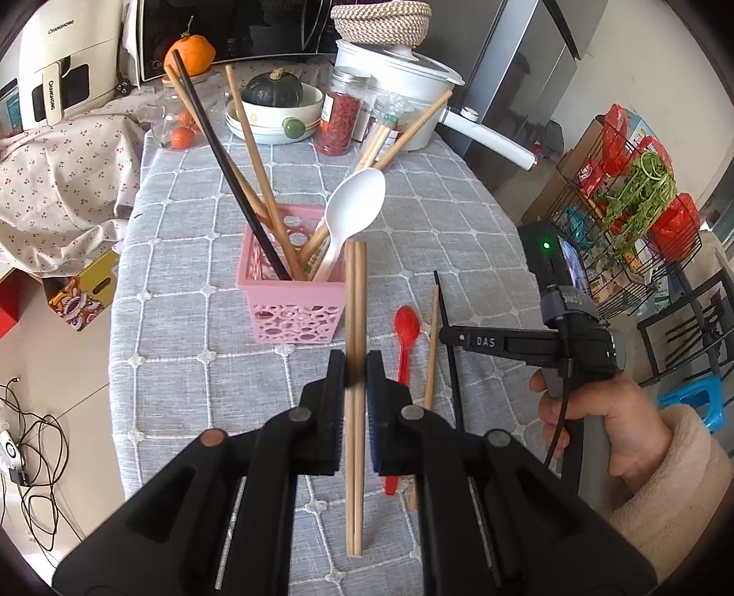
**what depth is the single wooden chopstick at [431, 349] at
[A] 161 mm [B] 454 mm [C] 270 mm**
[C] 270 mm

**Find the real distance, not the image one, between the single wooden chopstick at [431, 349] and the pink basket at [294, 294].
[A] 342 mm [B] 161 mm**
[B] 161 mm

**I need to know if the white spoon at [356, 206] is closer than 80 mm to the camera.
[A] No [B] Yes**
[A] No

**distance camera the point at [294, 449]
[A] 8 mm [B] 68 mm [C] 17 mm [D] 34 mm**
[B] 68 mm

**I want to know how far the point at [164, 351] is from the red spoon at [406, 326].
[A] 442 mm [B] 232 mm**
[B] 232 mm

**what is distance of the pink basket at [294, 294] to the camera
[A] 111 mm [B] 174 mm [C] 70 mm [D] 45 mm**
[B] 174 mm

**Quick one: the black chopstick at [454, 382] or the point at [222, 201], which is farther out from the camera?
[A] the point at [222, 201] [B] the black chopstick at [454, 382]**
[A] the point at [222, 201]

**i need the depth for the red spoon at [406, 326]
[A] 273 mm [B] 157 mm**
[A] 273 mm

